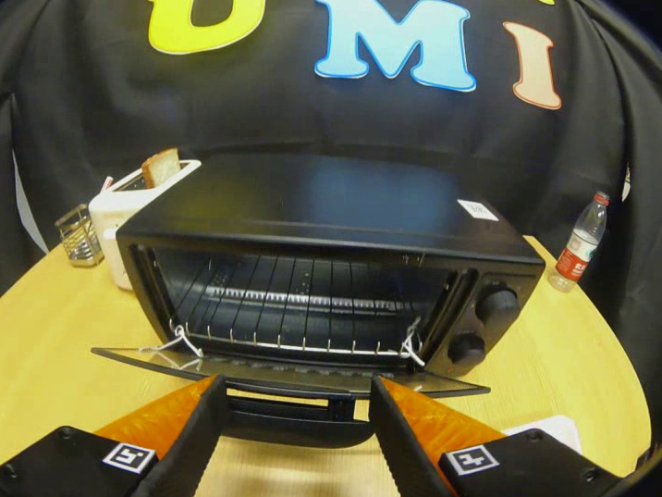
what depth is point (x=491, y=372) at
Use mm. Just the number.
303
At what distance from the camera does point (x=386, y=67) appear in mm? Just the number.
501
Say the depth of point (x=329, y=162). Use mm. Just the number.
363
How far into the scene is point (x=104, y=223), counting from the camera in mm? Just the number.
316
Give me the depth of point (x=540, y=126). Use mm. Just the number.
553
